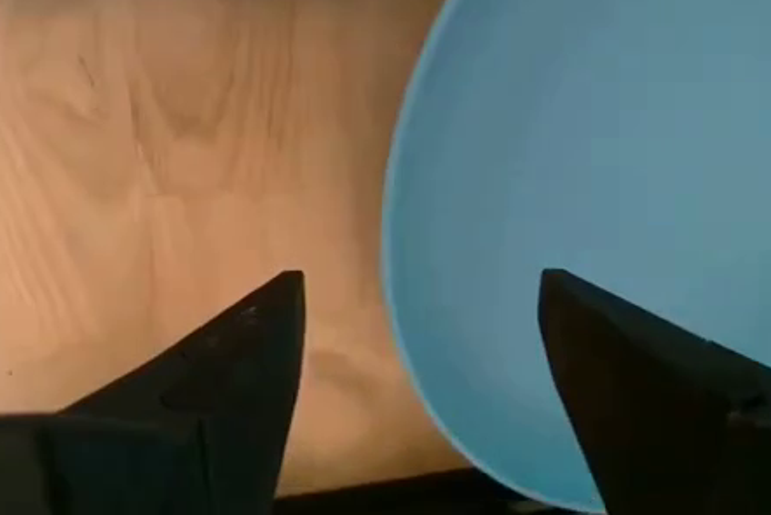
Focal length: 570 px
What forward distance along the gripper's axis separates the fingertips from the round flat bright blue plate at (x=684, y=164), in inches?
3.8 in.

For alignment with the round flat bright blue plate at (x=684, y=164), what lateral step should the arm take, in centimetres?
10.0 cm to the right.

